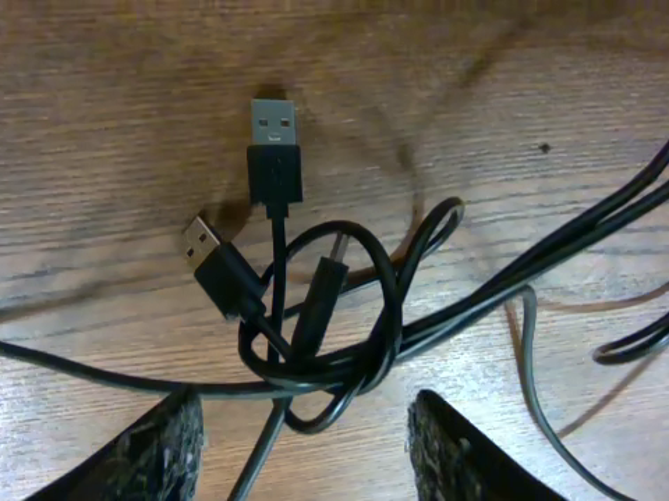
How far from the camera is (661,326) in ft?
0.656

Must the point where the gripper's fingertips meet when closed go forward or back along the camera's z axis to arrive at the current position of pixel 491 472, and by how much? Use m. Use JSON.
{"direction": "back", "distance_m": 0.032}

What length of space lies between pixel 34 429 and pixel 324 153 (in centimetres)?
13.4

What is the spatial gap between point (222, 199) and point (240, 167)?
0.011 m

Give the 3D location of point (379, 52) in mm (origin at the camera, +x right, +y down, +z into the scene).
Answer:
(13, -57, 130)

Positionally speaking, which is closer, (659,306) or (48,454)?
(48,454)

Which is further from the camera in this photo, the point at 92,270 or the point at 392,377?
the point at 392,377

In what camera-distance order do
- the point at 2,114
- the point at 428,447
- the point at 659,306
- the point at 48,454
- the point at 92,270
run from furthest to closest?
the point at 659,306
the point at 48,454
the point at 92,270
the point at 2,114
the point at 428,447

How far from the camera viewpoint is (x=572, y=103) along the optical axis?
0.492ft

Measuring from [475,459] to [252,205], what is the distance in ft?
0.285

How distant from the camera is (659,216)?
0.177m

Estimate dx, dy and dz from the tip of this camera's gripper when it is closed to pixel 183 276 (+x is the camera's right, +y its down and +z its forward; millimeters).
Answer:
(-43, -26, 45)

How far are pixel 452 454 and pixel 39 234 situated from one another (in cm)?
12.2

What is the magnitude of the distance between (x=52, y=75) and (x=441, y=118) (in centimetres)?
10.9

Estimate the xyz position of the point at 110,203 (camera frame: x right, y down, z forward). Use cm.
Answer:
(-6.4, -1.3, 12.7)

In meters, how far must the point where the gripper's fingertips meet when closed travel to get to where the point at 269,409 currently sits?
0.080

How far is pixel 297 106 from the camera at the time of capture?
0.426 feet

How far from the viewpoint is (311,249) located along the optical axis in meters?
0.147

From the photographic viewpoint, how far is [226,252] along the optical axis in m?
0.128

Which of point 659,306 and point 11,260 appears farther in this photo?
point 659,306

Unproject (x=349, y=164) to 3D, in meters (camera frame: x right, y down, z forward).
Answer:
(0.004, -0.026, 0.140)

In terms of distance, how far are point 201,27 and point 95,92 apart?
33mm

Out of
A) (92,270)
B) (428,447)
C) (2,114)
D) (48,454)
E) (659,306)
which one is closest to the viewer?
(428,447)

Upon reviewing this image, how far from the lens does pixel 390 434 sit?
187 millimetres

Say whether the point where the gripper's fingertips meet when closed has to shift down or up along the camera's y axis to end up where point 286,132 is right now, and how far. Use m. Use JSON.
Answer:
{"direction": "up", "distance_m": 0.066}

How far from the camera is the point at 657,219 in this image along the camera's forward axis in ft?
0.579

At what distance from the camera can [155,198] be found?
0.130m
